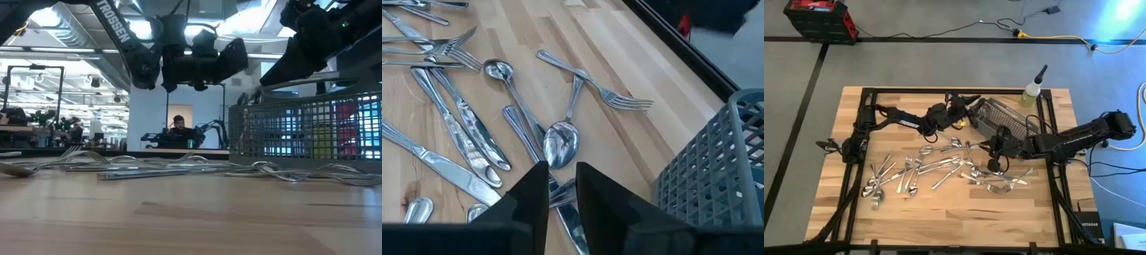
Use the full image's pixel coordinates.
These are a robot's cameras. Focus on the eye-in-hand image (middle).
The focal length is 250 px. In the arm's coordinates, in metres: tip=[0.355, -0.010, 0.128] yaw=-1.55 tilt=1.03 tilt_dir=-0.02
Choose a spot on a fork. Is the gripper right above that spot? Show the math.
Fork: at (595, 83)
Where the gripper would land: (541, 252)
Offset right in the picture ≈ 0.081 m
Offset up in the picture ≈ 0.230 m
Picture right, in the arm's axes = (cos(yaw), sin(yaw)) = (cos(-1.55), sin(-1.55)) = (0.021, -1.000)
Picture up, in the arm's axes = (-sin(yaw), cos(yaw)) = (1.000, 0.021)
Move = offset right · picture right + offset up · picture up = 0.081 · (0.021, -1.000) + 0.230 · (1.000, 0.021) = (0.232, -0.076) m
New position = tip + move = (0.355, -0.010) + (0.232, -0.076) = (0.587, -0.086) m
Length of the move = √(0.232² + (-0.076)²) = 0.244 m
Lined up (within 0.02 m)? 0.244 ≥ 0.02, so no
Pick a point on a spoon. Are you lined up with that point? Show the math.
Spoon: at (562, 129)
Where the gripper would land: (541, 252)
Offset right in the picture ≈ 0.025 m
Offset up in the picture ≈ 0.137 m
Picture right, in the arm's axes = (cos(yaw), sin(yaw)) = (cos(-1.55), sin(-1.55)) = (0.021, -1.000)
Picture up, in the arm's axes = (-sin(yaw), cos(yaw)) = (1.000, 0.021)
Move = offset right · picture right + offset up · picture up = 0.025 · (0.021, -1.000) + 0.137 · (1.000, 0.021) = (0.138, -0.022) m
New position = tip + move = (0.355, -0.010) + (0.138, -0.022) = (0.493, -0.032) m
Length of the move = √(0.138² + (-0.022)²) = 0.140 m
Lined up (within 0.02 m)? 0.140 ≥ 0.02, so no
